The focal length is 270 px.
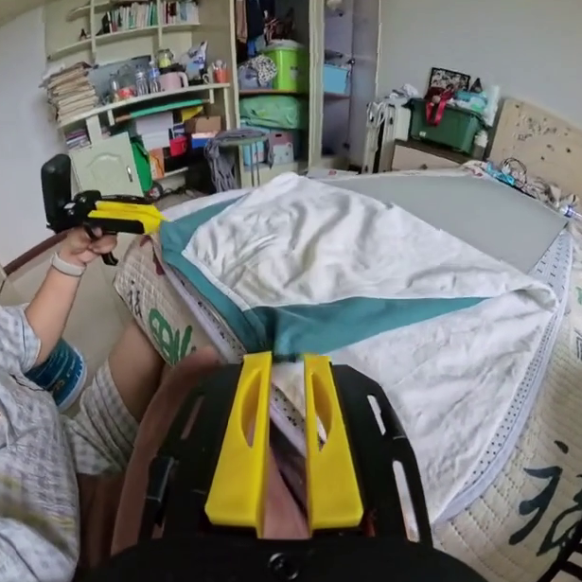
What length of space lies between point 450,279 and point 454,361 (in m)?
0.113

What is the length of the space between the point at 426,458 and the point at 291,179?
54.0 centimetres

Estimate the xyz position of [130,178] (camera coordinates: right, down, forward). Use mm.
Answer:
(-1135, -887, 1734)

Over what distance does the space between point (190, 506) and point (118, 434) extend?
576mm

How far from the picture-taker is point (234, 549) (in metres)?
0.036

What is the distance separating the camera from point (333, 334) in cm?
21.7

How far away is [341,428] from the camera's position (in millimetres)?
75

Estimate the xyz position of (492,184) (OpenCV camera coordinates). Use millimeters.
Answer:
(966, -590, 1095)

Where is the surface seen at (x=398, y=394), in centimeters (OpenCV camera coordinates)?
(8.6, 7.6, 19.0)

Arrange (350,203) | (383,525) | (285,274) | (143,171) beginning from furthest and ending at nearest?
1. (143,171)
2. (350,203)
3. (285,274)
4. (383,525)

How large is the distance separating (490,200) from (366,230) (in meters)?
0.696

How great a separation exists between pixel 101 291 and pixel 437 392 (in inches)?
67.12

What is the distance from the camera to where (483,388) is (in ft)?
0.631

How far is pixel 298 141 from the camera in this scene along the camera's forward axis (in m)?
2.476

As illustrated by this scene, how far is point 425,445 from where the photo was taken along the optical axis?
0.518 ft

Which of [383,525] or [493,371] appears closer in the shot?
[383,525]

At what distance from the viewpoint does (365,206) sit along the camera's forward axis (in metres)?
0.448

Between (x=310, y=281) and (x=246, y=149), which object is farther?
(x=246, y=149)

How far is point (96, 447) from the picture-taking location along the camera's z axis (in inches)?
14.65

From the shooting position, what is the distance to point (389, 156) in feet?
6.655

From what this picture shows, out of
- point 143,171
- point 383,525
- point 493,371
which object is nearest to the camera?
point 383,525

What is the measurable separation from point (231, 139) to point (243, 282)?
68.18 inches

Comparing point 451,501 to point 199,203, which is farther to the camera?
point 199,203
